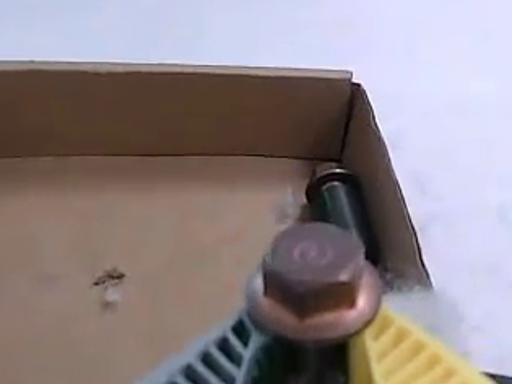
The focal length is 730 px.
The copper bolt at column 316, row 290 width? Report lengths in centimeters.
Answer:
1.9 cm
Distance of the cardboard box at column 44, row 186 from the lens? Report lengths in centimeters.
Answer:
27.6 cm
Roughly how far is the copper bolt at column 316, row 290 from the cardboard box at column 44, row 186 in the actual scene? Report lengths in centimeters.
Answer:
19.8 cm
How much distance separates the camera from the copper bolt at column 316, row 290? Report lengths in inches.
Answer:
4.4 in
